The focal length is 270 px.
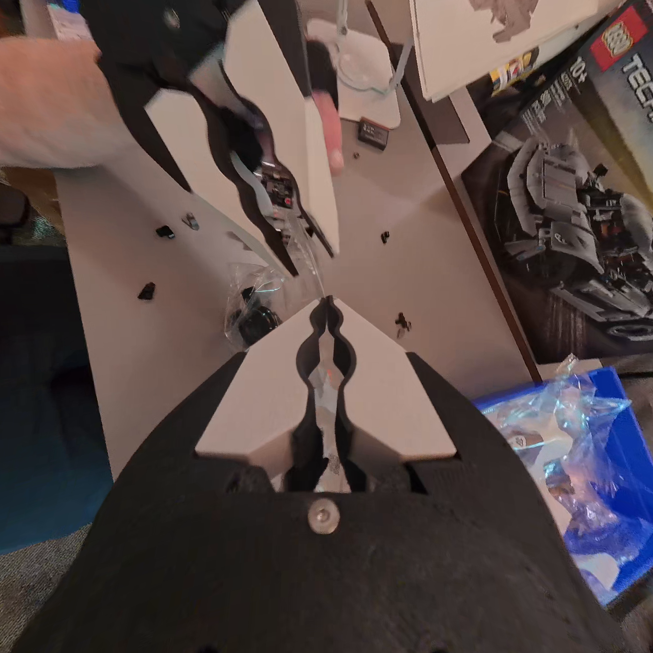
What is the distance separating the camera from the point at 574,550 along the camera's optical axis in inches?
12.50

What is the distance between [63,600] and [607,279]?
0.53 meters

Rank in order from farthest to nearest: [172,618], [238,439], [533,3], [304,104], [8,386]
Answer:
[8,386] → [533,3] → [304,104] → [238,439] → [172,618]

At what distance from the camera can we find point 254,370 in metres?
0.09

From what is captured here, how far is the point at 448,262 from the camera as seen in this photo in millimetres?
468

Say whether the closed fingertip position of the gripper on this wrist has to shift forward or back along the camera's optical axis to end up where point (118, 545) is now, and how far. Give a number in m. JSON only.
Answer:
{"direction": "back", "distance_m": 0.104}

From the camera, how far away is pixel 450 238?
0.48 m

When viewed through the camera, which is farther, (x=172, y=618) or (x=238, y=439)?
(x=238, y=439)

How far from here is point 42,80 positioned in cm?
22.9

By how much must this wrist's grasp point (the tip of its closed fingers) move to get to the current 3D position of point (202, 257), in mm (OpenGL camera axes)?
(-159, 74, -198)

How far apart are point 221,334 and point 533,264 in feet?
1.59

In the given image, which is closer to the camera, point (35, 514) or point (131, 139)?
point (131, 139)

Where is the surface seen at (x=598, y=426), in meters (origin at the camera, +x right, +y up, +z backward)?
(0.360, -0.133, -0.363)

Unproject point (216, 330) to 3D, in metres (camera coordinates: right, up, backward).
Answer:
(-0.134, -0.005, -0.334)

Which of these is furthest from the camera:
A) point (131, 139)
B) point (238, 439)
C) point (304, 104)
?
point (131, 139)

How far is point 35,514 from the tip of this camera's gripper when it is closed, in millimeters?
573

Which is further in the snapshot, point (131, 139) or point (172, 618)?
point (131, 139)

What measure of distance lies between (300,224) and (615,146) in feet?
1.29

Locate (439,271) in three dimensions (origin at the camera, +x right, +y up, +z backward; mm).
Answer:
(188, 92, -457)

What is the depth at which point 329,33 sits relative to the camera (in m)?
0.52

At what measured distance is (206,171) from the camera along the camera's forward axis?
0.427 feet

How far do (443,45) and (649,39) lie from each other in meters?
0.21

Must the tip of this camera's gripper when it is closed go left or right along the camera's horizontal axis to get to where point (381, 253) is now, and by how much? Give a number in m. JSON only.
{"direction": "right", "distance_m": 0.087}

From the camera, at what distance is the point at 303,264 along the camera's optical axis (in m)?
0.39

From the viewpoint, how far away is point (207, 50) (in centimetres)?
12.6

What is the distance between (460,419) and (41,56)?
396 millimetres

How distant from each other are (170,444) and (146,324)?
0.990 ft
